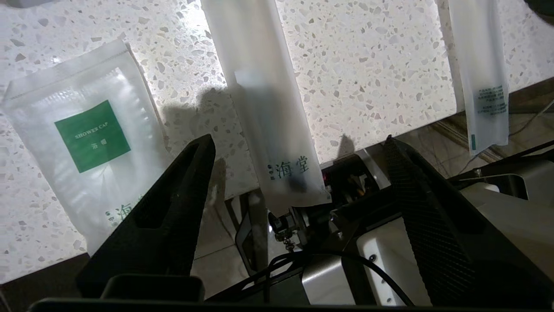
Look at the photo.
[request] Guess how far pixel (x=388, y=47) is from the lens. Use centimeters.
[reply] 17.3 centimeters
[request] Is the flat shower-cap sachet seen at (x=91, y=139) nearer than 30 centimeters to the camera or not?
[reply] yes
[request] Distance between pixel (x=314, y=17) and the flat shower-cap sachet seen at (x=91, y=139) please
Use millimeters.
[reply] 138 millimeters
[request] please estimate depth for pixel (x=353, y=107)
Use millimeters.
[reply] 173 millimeters
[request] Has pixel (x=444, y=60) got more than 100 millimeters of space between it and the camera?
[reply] yes
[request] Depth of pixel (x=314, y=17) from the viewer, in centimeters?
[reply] 16.3 centimeters
